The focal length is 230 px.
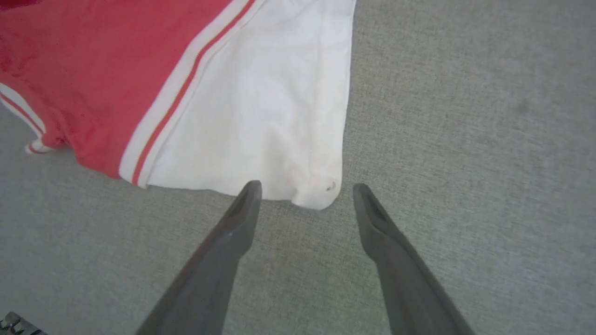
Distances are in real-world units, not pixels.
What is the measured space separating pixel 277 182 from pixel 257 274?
0.051 metres

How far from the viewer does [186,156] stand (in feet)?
0.444

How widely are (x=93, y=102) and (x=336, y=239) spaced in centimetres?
17.2

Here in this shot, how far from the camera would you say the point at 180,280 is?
60 mm

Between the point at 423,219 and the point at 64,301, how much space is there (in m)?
0.224

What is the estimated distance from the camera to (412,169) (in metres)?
0.121

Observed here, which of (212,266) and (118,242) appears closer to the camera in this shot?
(212,266)

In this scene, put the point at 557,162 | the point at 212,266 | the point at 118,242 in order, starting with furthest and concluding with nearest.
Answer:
the point at 118,242, the point at 557,162, the point at 212,266

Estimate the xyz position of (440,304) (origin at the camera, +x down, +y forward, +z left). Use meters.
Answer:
(0.034, 0.056, -0.035)

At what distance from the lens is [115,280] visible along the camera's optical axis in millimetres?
135

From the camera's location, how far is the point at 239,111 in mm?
131

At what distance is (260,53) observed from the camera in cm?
13.4

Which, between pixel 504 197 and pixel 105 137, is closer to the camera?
pixel 504 197

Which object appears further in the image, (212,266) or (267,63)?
(267,63)

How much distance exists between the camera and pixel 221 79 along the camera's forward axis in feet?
0.450

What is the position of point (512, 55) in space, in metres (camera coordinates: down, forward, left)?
(-0.064, 0.126, -0.123)

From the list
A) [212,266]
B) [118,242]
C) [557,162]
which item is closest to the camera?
[212,266]

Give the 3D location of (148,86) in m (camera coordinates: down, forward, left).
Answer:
(-0.050, 0.140, 0.093)

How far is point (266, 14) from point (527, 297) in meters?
0.209

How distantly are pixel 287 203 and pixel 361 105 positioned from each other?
0.068 metres

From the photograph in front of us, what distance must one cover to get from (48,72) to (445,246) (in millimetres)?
276

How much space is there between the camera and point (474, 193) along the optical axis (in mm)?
116

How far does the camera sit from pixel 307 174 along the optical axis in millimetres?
118
